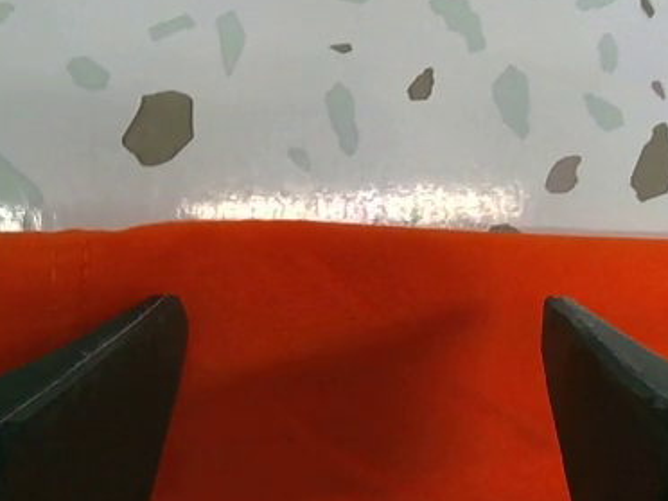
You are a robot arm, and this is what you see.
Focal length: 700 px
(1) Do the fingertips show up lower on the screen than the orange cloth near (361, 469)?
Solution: No.
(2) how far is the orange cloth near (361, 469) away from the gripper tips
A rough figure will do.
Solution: 2 in.
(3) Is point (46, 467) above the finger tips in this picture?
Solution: No.
